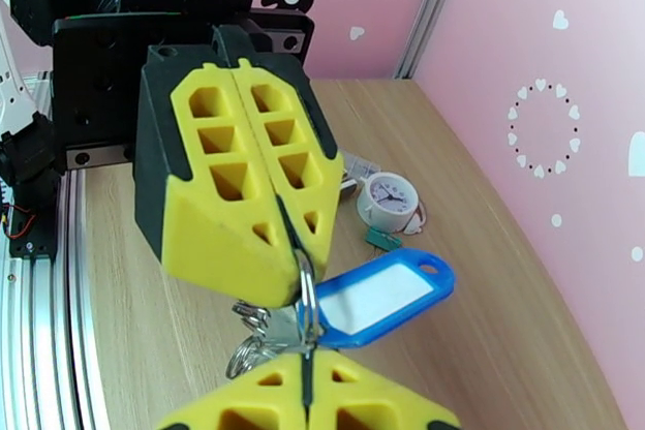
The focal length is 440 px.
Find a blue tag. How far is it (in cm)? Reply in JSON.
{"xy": [376, 296], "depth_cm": 10.2}
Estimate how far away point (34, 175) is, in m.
0.461
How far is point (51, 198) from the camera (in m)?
0.514
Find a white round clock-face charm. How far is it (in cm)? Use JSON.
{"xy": [388, 201], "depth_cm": 64.5}
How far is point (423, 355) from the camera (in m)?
0.505
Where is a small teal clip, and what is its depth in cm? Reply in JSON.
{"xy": [380, 238], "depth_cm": 61.5}
